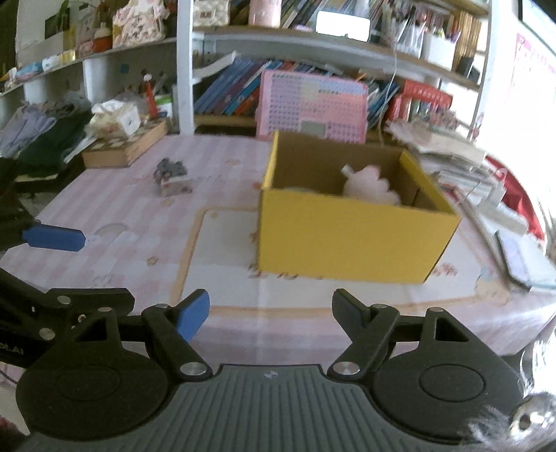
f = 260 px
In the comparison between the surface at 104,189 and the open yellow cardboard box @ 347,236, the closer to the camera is the open yellow cardboard box @ 347,236.
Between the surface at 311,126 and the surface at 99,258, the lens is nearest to the surface at 99,258.
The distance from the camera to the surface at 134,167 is 54 cm.
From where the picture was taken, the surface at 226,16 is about 52 cm away.
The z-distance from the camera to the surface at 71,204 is 41 cm.
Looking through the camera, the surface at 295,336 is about 26 cm away.
